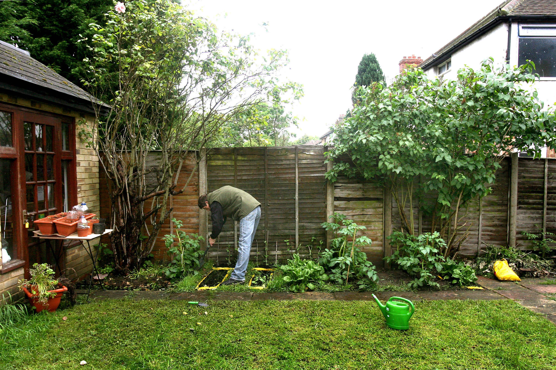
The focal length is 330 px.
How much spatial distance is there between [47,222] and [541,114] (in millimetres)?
6930

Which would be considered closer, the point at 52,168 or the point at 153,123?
the point at 52,168

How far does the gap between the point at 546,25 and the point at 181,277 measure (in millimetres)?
12536

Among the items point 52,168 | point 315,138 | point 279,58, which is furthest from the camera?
point 315,138

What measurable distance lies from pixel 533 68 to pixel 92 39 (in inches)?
247

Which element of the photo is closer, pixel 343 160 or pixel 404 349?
pixel 404 349

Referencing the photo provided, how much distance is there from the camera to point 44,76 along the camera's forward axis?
452 centimetres

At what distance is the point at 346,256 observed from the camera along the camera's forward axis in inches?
197

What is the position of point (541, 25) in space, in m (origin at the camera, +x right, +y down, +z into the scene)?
(8.01, -4.85, 9.88)

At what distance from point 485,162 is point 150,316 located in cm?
552

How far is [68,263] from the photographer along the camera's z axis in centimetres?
491

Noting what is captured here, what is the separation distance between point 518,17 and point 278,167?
938cm

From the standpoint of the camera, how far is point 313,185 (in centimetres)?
589

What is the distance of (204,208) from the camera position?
519 cm

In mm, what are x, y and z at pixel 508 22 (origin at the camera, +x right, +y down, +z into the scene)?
(6986, -4925, 9859)

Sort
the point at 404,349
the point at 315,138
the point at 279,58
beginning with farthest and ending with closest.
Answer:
the point at 315,138, the point at 279,58, the point at 404,349

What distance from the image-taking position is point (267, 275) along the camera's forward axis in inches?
213

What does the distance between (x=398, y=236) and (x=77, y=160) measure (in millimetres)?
5405

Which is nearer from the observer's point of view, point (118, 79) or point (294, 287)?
point (294, 287)

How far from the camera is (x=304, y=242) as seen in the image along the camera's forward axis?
5914mm

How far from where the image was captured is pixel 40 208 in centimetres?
444

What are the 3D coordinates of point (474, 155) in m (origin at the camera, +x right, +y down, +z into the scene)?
(3.02, -0.45, 4.99)

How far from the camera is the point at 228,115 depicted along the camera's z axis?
20.1ft
